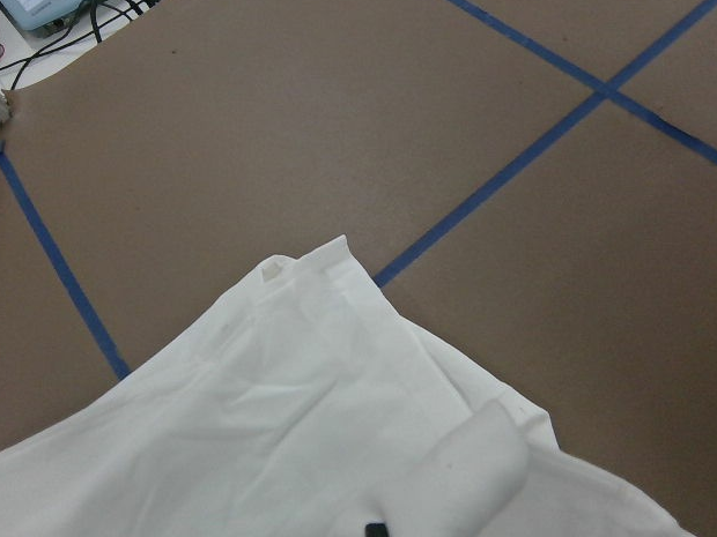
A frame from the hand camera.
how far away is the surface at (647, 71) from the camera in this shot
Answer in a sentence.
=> The camera is 0.394 meters from the surface at (647, 71).
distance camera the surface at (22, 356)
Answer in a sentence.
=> It's 0.388 meters away.
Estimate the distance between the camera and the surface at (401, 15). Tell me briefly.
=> Somewhere near 0.471 meters.
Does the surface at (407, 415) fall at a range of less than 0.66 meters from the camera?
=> yes
